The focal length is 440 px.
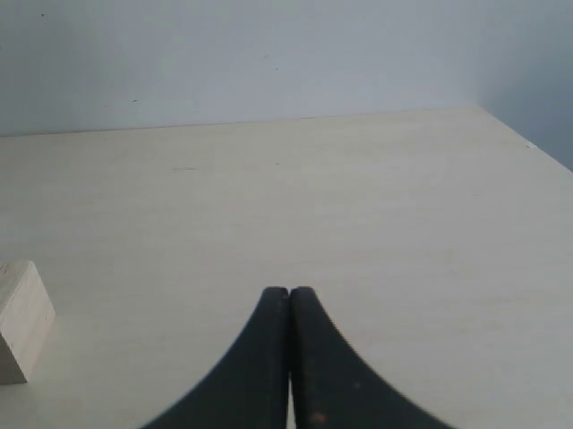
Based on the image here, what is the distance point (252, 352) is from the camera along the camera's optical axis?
0.083 metres

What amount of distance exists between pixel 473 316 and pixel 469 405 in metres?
0.080

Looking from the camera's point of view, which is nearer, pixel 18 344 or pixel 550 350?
pixel 18 344

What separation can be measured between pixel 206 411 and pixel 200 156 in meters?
0.548

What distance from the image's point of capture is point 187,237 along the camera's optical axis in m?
0.439

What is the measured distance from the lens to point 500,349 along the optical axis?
0.322 meters

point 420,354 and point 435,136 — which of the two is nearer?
point 420,354

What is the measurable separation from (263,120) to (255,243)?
1.082ft

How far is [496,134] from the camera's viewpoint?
0.642 m

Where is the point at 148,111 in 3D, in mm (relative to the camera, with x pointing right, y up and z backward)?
(-210, 132, -680)

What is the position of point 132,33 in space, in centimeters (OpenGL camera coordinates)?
(-21.1, 22.7, -61.6)

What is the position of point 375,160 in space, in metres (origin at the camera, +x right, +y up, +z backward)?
(0.118, 0.048, -0.578)

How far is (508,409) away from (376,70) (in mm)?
529

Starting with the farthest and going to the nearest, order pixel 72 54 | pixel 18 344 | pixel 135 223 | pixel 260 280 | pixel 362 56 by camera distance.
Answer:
pixel 362 56 → pixel 72 54 → pixel 135 223 → pixel 260 280 → pixel 18 344

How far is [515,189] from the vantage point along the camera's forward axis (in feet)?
1.683

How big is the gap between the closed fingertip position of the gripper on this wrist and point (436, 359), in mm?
236

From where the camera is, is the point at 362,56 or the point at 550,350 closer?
the point at 550,350

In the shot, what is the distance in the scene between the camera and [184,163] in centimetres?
58.1

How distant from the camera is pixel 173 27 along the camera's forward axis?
24.40 inches

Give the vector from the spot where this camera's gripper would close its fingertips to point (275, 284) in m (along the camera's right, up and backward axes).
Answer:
(-0.010, -0.042, -0.260)

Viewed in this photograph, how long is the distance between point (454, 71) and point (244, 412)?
29.08 inches

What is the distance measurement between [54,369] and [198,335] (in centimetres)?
10.0

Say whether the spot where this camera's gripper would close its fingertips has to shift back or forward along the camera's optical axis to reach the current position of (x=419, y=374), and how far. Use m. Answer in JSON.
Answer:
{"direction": "forward", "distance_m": 0.185}

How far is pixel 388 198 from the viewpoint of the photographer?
1.627ft

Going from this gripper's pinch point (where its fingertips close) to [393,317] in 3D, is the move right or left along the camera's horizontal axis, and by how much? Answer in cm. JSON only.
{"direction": "right", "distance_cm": 8.3}

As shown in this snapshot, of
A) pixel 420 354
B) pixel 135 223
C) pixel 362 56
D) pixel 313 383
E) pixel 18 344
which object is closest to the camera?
pixel 313 383

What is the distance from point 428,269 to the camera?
0.395m
